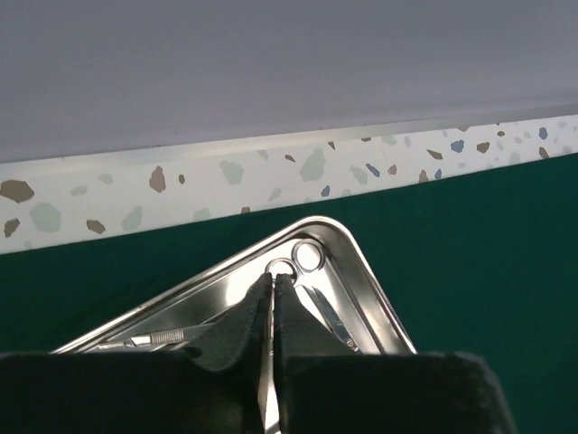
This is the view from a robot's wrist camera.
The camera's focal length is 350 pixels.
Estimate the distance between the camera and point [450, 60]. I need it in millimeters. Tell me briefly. Around 353 mm.
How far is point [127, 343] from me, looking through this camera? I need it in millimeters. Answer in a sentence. The camera is 242 mm from point [127, 343].
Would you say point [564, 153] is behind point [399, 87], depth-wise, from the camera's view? yep
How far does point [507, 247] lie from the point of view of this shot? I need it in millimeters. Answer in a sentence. The depth is 345 mm.
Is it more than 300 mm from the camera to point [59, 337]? nope
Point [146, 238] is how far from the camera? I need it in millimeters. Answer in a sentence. I'd say 260 mm.
